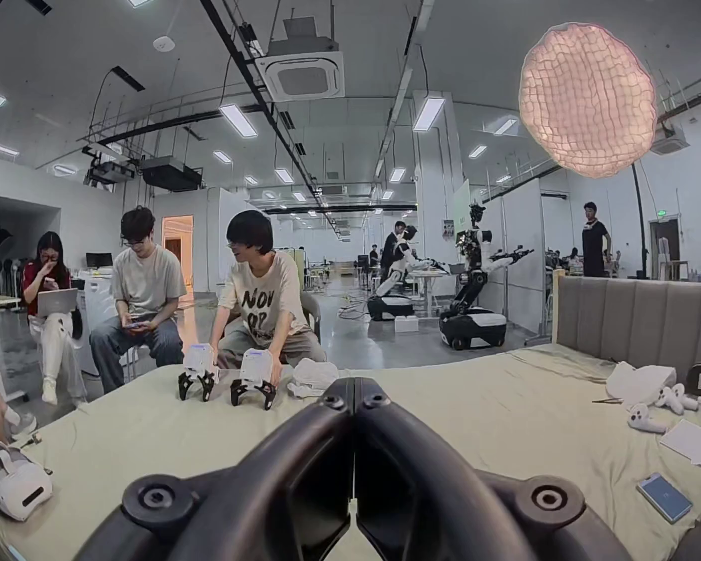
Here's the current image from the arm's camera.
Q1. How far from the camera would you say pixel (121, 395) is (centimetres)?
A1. 78.4 centimetres

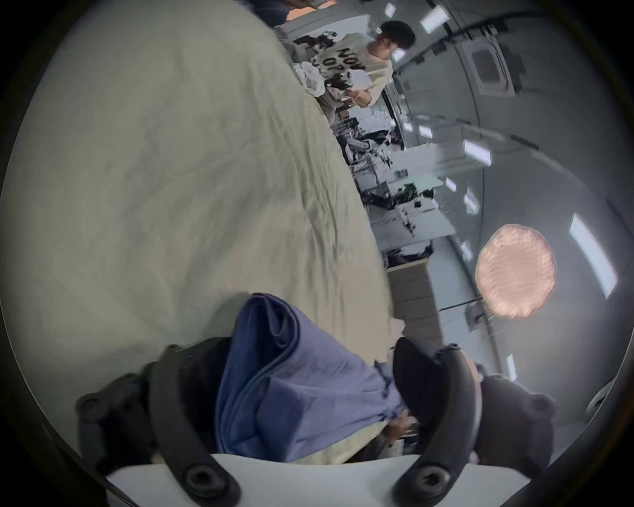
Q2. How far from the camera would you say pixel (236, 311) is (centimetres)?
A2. 12.0 centimetres

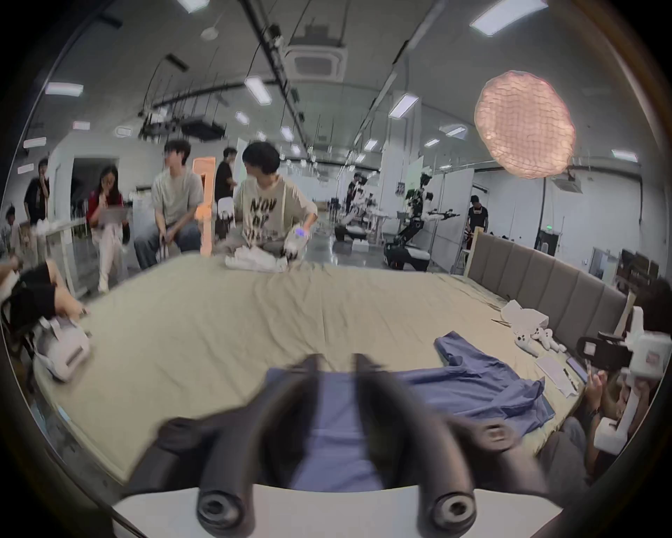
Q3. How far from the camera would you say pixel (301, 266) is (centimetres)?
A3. 105.5 centimetres

